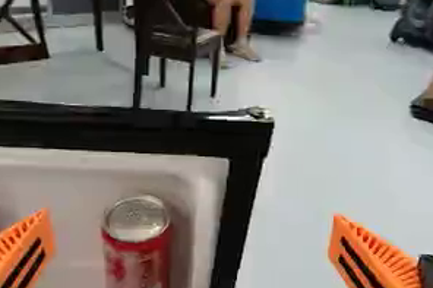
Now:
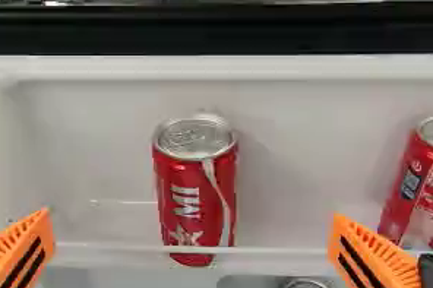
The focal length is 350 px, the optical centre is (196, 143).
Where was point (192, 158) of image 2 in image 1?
out of view
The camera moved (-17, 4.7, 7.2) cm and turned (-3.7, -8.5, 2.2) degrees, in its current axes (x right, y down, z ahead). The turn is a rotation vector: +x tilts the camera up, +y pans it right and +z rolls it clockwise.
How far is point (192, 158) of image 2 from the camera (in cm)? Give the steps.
Match in image 1: out of view, so can't triangulate
Depth ≈ 20.9 cm
